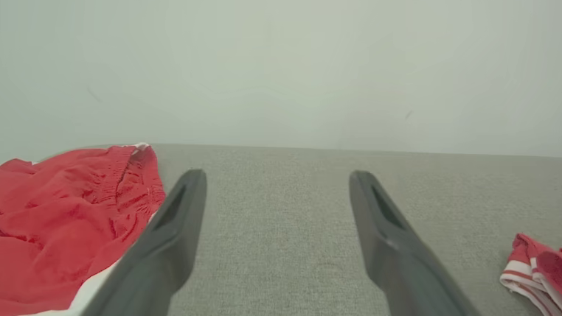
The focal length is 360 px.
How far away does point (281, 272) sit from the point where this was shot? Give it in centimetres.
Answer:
approx. 27.0 cm
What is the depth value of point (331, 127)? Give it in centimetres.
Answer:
approx. 66.6 cm
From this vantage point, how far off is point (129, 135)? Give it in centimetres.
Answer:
approx. 65.4 cm
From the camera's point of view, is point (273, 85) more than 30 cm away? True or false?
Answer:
true
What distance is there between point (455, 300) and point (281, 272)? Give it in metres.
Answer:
approx. 0.216 m
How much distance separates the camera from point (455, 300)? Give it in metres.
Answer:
approx. 0.066 m
